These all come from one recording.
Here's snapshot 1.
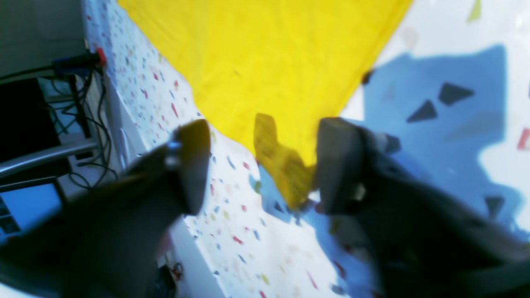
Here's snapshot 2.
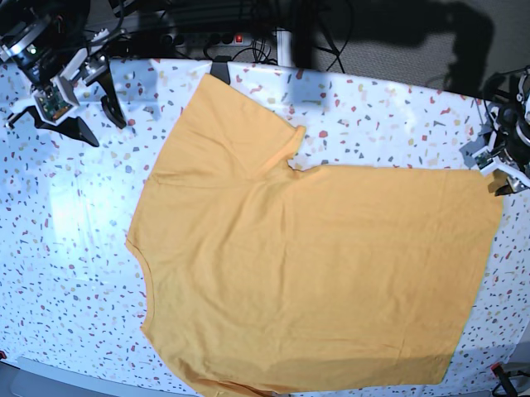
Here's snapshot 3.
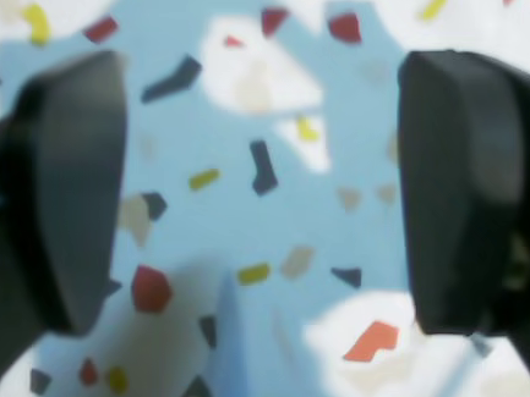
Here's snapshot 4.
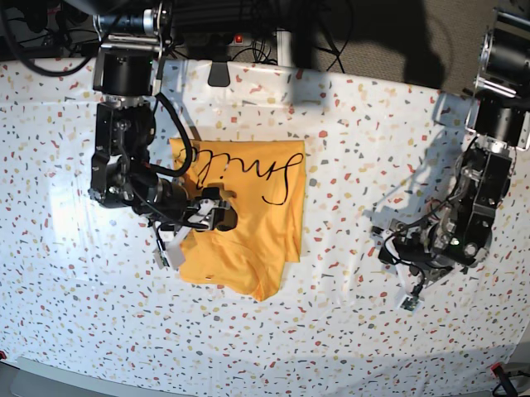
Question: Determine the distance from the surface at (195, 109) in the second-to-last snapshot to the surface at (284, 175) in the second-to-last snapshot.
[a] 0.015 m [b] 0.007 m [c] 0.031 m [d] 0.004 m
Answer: c

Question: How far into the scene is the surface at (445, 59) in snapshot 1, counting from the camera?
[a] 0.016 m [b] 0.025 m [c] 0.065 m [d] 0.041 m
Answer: c

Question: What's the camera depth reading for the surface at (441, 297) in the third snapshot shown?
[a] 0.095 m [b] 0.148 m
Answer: a

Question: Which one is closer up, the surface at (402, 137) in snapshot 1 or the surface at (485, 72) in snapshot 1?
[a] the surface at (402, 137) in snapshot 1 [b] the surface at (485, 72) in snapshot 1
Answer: b

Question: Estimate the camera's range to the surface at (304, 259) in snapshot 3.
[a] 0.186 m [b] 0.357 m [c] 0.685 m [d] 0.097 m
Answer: a

